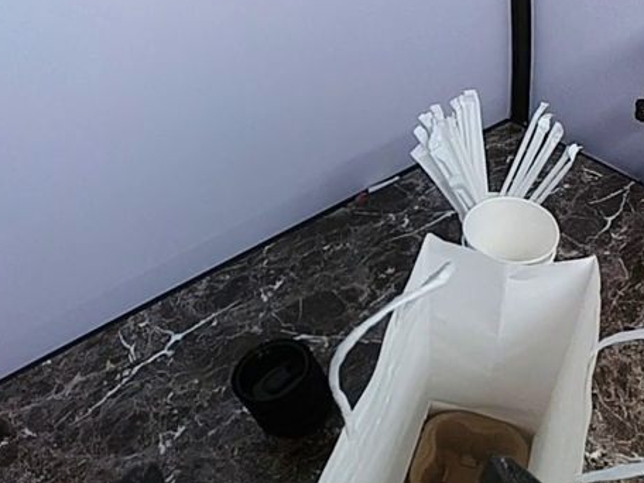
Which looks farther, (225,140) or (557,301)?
(225,140)

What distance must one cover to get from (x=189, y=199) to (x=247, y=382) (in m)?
0.30

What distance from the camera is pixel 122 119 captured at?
57.1 centimetres

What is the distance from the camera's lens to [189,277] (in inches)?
29.42

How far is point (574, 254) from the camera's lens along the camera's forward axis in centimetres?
61.9

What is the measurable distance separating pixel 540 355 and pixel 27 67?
60.4 centimetres

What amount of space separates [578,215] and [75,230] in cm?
73.7

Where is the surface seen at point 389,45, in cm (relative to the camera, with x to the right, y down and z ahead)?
(10.8, -31.2, 72.7)

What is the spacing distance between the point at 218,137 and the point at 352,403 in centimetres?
39.5

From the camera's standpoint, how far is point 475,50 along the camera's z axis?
2.711 feet

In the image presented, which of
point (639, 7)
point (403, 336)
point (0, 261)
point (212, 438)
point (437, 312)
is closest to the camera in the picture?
point (403, 336)

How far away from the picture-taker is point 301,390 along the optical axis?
1.511 feet

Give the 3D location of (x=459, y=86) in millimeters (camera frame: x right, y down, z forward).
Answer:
(258, -288, 852)

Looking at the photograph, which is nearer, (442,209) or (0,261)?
(0,261)

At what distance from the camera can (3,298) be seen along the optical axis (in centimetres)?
58.7

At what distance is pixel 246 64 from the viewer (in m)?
0.63

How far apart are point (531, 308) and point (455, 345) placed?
0.243 feet

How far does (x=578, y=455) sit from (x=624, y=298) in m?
0.43

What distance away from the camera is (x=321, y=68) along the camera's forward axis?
68.7cm

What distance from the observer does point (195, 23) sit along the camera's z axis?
1.833ft

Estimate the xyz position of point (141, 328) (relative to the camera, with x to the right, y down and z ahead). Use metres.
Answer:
(-0.259, 0.126, 0.659)

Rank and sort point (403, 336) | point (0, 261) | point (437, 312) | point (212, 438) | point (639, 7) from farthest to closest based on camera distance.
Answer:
point (639, 7)
point (0, 261)
point (212, 438)
point (437, 312)
point (403, 336)
